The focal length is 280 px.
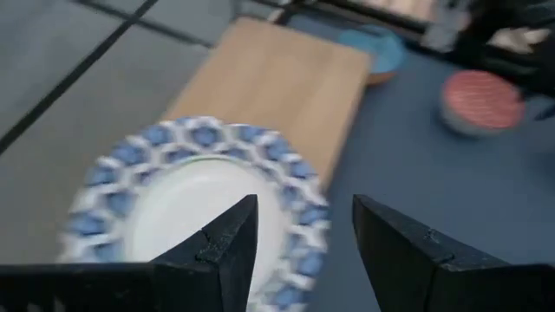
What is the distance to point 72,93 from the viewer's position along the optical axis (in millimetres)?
1471

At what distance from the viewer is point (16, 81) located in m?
1.496

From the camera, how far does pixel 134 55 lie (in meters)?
1.625

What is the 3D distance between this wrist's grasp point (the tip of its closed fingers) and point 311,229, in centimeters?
10.0

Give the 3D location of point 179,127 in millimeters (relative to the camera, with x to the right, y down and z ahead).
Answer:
(-86, -27, 242)

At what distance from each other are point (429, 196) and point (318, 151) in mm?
240

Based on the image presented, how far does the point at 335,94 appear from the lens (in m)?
0.333

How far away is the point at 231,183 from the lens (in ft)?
0.886

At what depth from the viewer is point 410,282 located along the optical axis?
0.224 feet

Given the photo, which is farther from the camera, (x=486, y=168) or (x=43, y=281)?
(x=486, y=168)

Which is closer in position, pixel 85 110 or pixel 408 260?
pixel 408 260

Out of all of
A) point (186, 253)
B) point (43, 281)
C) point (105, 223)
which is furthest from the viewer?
point (105, 223)

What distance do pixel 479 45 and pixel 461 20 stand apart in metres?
0.056

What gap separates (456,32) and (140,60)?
1611 mm

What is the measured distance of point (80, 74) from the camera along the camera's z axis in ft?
5.077

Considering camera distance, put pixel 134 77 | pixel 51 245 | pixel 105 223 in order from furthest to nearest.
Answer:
pixel 134 77, pixel 51 245, pixel 105 223

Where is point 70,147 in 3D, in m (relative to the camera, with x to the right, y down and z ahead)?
(-0.987, -0.052, 1.310)

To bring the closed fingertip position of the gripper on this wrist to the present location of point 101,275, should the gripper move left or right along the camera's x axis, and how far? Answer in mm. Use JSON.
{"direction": "left", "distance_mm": 32}

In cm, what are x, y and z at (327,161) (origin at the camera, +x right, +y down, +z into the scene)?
(4.9, 0.3, 29.2)

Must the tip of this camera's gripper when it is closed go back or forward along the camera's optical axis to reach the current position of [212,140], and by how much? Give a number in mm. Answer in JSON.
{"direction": "forward", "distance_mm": 142}

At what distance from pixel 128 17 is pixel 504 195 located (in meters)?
2.140

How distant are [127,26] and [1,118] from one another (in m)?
0.857

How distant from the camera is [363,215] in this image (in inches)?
3.68

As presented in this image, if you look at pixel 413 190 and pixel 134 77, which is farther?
pixel 134 77

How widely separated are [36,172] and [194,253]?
158.8 centimetres

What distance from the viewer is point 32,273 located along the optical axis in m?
0.035

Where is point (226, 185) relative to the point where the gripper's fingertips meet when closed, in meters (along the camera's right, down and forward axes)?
(-0.061, 0.007, 0.161)
